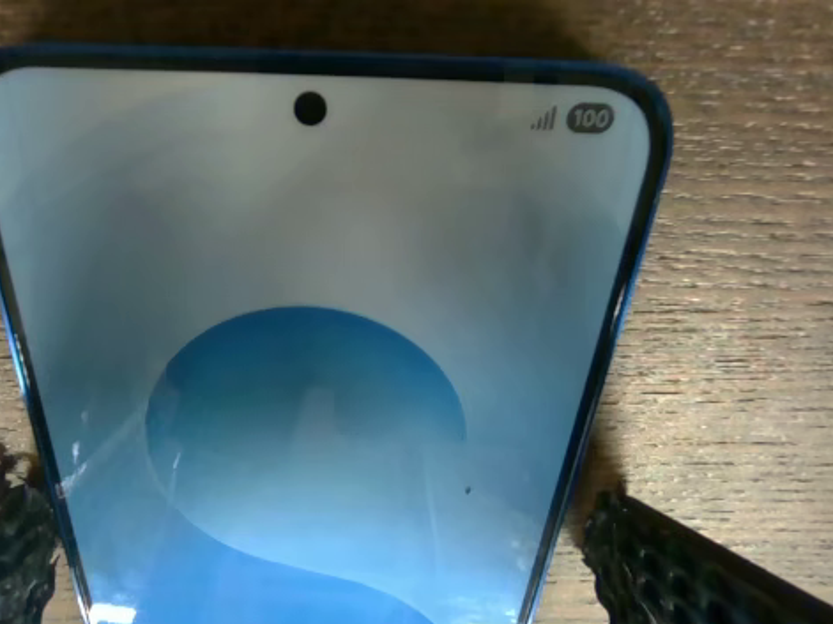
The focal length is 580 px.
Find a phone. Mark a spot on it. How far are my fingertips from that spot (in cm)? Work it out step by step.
Where the fingertips would meet: pixel (329, 522), depth ≈ 9.5 cm
Phone: pixel (306, 266), depth ≈ 6.6 cm
Forward = object depth - fingertip depth = 6.6 - 9.5 = -2.9 cm
Right of the fingertips ≈ -0.2 cm
Down from the fingertips ≈ -4.0 cm
Straight-line distance = sqrt(forward^2 + right^2 + down^2) = sqrt((-2.9)^2 + (-0.2)^2 + (-4.0)^2) = 4.9 cm
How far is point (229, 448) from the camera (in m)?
0.078
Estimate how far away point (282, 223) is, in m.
0.064
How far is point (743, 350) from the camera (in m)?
0.082
